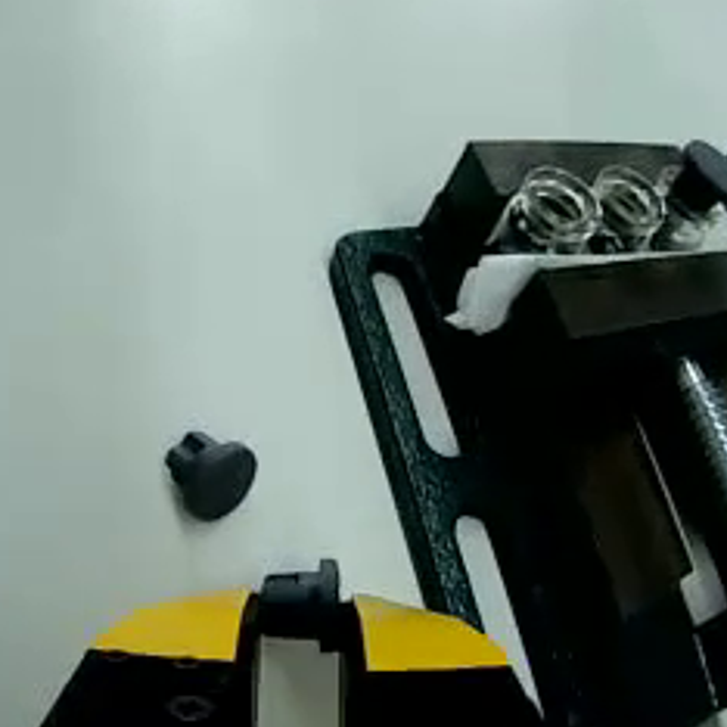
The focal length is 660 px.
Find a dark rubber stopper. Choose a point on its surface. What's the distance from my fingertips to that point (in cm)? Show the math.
Where the fingertips would meet: at (304, 581), depth ≈ 12.5 cm
Dark rubber stopper: at (212, 470), depth ≈ 13.3 cm
Forward = object depth − fingertip depth = 13.3 − 12.5 = 0.8 cm
Right of the fingertips ≈ -1.9 cm
Down from the fingertips ≈ -2.2 cm
Distance = √(forward² + right² + down²) = √(0.8² + (-1.9)² + (-2.2)²) = 3.0 cm
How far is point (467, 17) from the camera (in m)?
0.29
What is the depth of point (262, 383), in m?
0.16
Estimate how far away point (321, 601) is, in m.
0.11
